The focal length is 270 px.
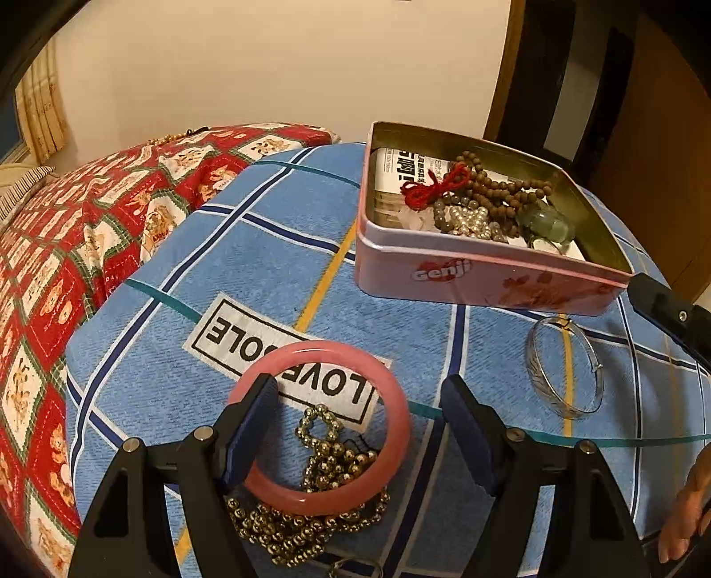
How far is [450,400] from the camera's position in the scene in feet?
0.33

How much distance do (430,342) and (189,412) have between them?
4.75 inches

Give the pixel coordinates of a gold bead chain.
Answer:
(295,527)

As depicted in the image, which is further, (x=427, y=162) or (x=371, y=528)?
(x=427, y=162)

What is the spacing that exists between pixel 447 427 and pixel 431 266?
0.08m

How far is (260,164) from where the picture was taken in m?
0.21

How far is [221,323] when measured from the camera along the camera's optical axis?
0.12 metres

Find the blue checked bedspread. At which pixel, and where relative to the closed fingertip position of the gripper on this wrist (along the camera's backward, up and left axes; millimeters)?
(276, 266), offset (-22, 58, 47)

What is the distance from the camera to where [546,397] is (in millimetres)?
116

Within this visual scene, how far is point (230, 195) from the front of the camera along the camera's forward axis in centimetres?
18.3

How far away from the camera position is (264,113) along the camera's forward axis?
3.436 ft

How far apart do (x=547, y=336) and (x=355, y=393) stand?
0.12 meters

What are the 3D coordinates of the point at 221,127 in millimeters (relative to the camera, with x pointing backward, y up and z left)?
(-388, 338, 257)

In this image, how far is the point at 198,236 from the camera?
0.507 feet

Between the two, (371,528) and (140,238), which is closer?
(371,528)

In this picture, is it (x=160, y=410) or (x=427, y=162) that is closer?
(x=160, y=410)

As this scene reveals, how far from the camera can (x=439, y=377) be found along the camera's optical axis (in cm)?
12.4

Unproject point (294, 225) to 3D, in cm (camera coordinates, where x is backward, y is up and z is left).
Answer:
(-17.3, 5.4, 4.2)

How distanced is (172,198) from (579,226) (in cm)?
39.1
